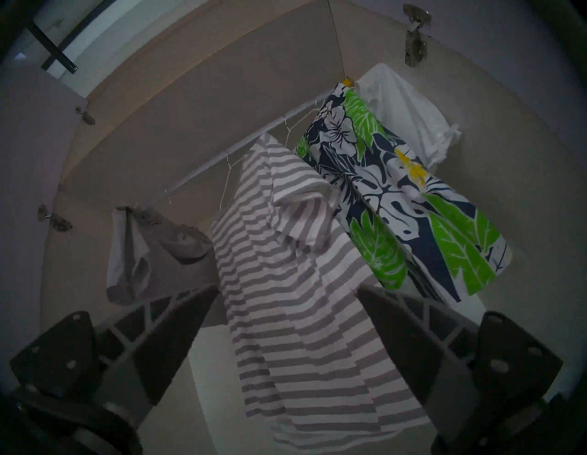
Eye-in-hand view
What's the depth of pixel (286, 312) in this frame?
Roughly 16.1 inches from the viewpoint.
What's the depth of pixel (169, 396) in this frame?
Roughly 23.6 inches from the viewpoint.
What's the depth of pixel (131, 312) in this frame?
Roughly 2.8 inches from the viewpoint.
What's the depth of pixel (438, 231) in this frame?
Roughly 12.5 inches from the viewpoint.
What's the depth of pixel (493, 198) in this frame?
Roughly 13.8 inches from the viewpoint.
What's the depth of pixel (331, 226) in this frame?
Roughly 14.5 inches from the viewpoint.
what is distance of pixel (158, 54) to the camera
Around 31.6 inches.
